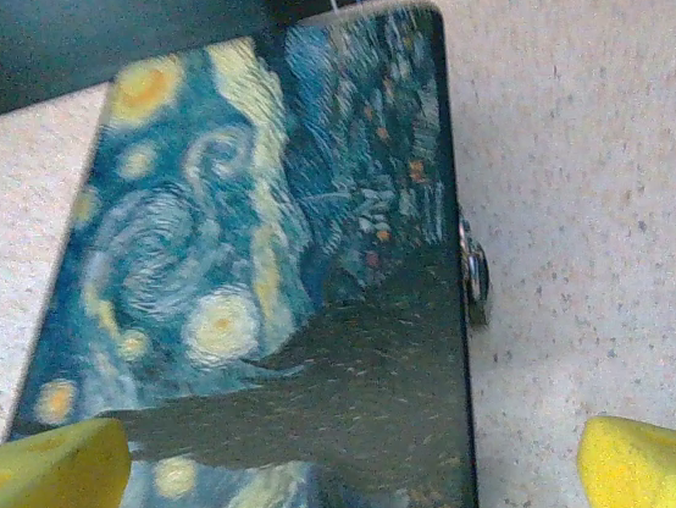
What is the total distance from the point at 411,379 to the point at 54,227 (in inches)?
12.22

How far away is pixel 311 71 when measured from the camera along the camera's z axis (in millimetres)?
220

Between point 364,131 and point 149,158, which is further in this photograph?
point 149,158

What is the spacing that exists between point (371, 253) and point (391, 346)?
0.116 feet

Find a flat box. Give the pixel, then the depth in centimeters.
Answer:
[270, 248], 18.8 centimeters

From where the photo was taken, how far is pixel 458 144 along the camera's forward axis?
287mm

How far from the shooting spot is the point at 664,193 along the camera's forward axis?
24.2 cm

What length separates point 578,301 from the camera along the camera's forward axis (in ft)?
0.756

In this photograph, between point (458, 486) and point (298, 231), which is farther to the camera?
point (298, 231)

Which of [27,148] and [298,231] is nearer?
[298,231]

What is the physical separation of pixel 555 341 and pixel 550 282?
0.030m

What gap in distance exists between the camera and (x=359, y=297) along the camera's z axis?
169 millimetres

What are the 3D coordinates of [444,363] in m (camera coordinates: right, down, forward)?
(0.034, 0.035, 0.151)

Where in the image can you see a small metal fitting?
(475, 274)

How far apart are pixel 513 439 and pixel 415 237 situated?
11.1 cm

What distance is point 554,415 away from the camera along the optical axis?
8.35 inches

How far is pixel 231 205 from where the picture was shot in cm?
20.2

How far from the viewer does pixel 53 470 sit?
0.238 ft

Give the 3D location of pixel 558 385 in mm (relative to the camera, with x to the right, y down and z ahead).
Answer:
(102, 61, 217)
